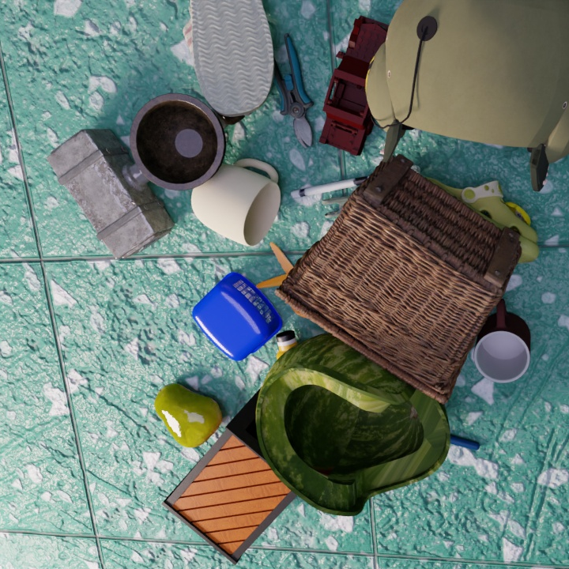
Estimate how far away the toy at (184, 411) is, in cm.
113.1
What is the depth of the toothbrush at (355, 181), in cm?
99.4
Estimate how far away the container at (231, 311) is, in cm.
106.5
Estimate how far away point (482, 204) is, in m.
0.906
